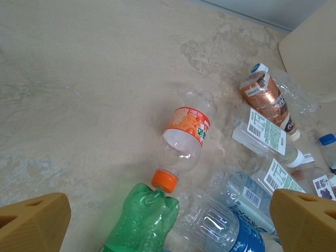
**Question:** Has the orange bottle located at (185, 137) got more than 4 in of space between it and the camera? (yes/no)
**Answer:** yes

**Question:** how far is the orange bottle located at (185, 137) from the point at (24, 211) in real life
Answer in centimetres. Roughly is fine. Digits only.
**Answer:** 21

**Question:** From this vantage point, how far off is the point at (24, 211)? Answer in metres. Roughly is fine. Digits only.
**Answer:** 0.07

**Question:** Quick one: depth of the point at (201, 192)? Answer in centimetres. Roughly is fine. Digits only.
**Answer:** 26

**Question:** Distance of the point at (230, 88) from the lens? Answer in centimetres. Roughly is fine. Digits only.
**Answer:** 43

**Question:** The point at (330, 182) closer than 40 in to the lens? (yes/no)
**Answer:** yes

